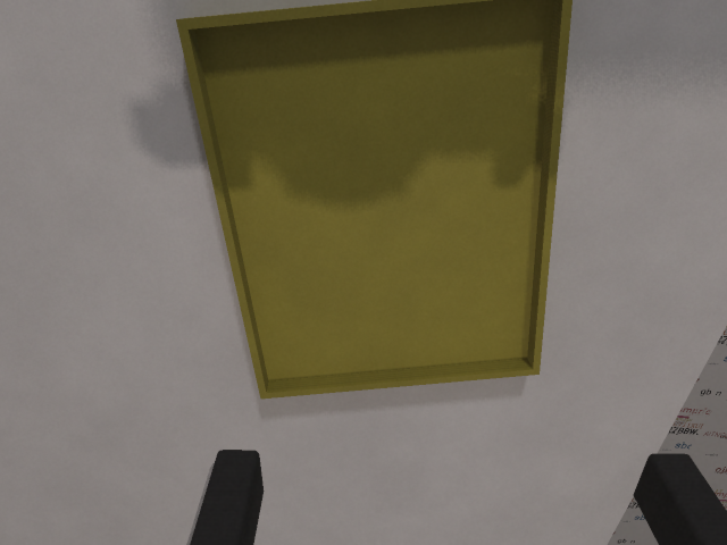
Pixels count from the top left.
1. What's the camera depth reading for the spot at pixel (199,109)? Tell me briefly.
Depth: 206 mm.
2. Does the tray at (385,184) lie beyond 100 mm of the camera? Write 1 for yes and 0 for no.
1
3. Which is closer to the camera if you compare the spot at pixel (266,489) and the spot at pixel (326,41)? Tell me briefly.
It looks like the spot at pixel (326,41) is nearer.
